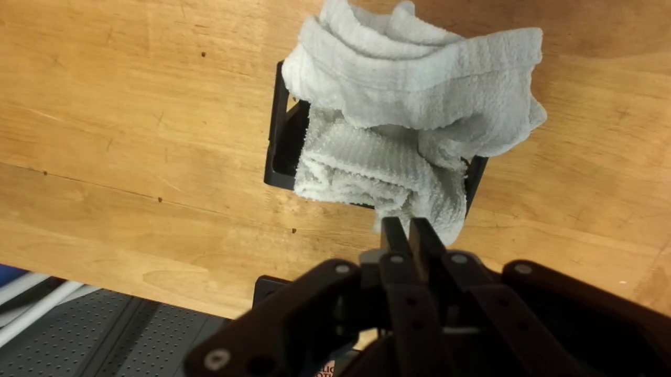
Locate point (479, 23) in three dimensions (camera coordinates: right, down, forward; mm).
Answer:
(118, -139, 320)

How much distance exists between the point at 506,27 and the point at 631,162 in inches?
6.76

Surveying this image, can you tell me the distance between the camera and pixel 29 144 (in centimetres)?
42.2

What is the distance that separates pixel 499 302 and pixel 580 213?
1.119 ft

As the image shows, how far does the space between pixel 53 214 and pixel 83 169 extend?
8.2cm

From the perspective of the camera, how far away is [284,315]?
0.098m

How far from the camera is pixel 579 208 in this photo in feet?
1.226

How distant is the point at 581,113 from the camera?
1.110ft

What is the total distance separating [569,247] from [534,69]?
0.187 metres

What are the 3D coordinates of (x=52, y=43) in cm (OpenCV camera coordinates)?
(-27.5, -14.3, 37.2)

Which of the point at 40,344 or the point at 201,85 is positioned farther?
the point at 40,344

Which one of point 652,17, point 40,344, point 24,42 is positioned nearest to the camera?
point 652,17

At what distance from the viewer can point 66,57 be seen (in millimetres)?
376

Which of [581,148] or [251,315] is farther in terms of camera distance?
[581,148]

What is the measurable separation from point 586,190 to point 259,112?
1.057 ft

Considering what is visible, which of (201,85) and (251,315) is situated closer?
(251,315)

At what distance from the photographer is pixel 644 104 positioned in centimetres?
32.9

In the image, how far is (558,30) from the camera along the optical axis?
31.5 cm

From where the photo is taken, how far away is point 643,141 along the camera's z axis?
13.45 inches

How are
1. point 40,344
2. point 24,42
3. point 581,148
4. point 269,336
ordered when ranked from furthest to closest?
point 40,344 > point 24,42 > point 581,148 > point 269,336

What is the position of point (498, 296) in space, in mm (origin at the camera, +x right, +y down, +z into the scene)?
(42, 27, 100)

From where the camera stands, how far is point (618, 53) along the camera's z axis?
12.43 inches

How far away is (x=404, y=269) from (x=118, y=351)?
1.077 meters
